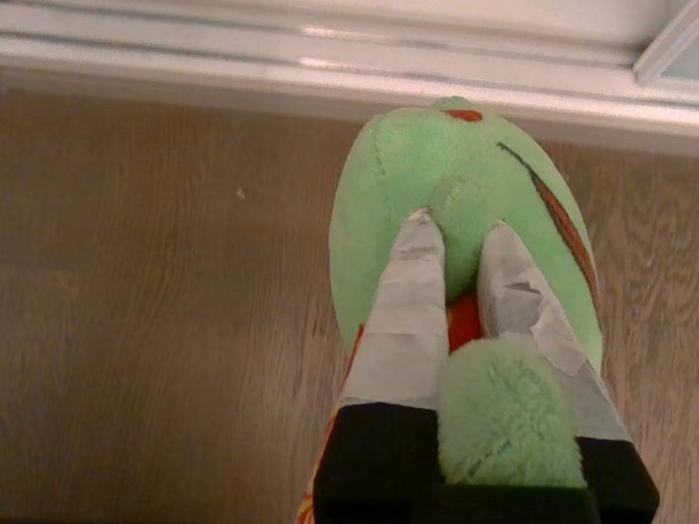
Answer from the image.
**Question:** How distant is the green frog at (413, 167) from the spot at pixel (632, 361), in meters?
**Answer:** 0.594 m.

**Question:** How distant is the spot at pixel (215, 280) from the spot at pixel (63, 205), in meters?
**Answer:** 0.215 m.

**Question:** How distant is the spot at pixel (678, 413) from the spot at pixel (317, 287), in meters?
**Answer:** 0.471 m.

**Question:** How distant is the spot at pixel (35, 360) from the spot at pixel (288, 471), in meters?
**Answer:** 0.328 m.

